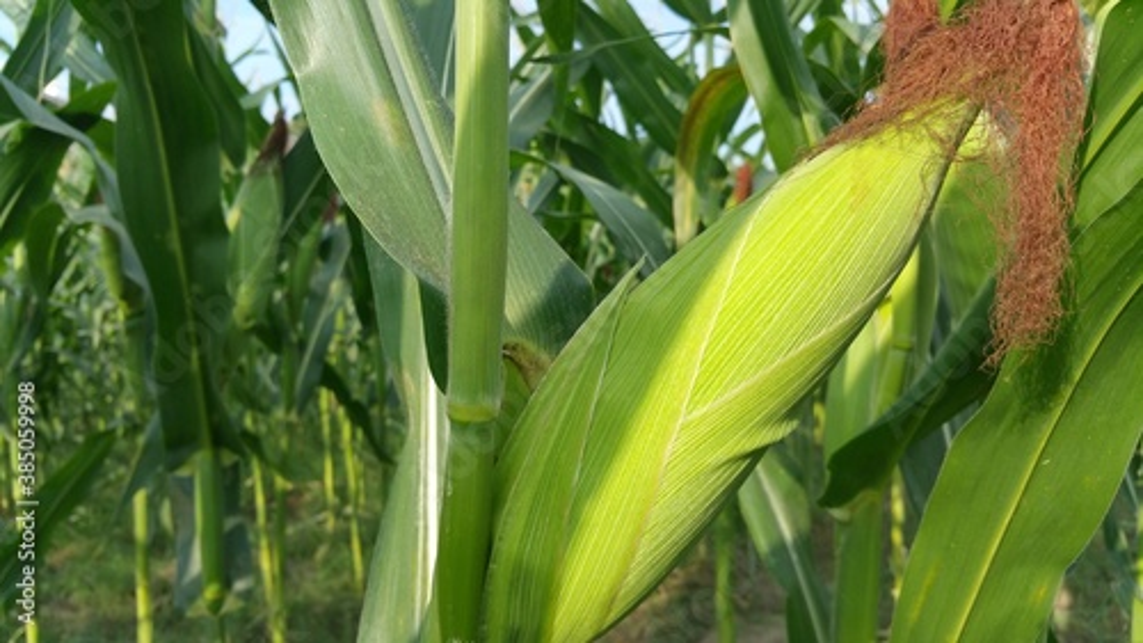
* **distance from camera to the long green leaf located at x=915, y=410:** 73.9cm.
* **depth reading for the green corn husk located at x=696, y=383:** 59.7cm.
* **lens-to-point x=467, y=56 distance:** 55.5cm.
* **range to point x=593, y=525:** 59.4cm.
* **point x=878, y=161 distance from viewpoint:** 60.9cm.
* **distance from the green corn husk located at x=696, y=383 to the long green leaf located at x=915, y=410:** 17.5cm.
